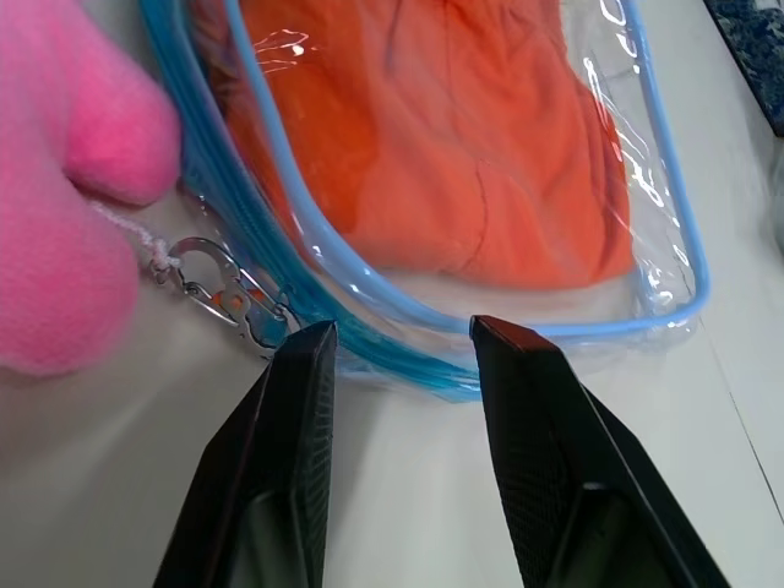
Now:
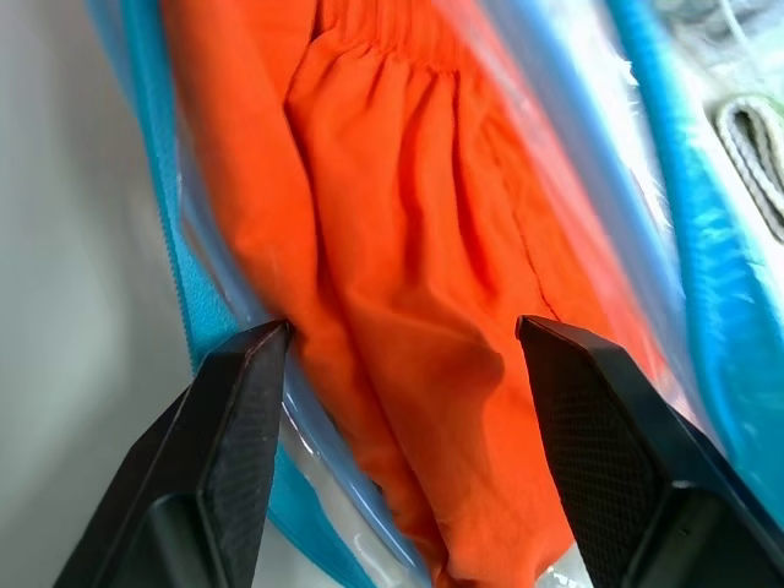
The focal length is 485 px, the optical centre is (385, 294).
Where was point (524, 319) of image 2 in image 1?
on the gripper
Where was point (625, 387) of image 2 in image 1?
on the gripper
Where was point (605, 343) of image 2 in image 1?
on the gripper
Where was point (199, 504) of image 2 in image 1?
on the gripper
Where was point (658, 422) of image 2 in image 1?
on the gripper
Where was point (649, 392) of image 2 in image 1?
on the gripper
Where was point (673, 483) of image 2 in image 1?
on the gripper
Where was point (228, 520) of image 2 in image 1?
on the gripper
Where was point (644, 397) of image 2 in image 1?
on the gripper
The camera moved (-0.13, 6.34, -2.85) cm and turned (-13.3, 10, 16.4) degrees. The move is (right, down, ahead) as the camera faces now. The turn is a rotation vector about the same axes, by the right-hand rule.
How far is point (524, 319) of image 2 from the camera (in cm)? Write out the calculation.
Same point in image 1: it moves with the camera, so can't triangulate
Depth by eye ≈ 9.4 cm
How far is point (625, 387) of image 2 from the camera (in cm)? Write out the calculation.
Same point in image 1: it moves with the camera, so can't triangulate
Depth by eye ≈ 6.8 cm
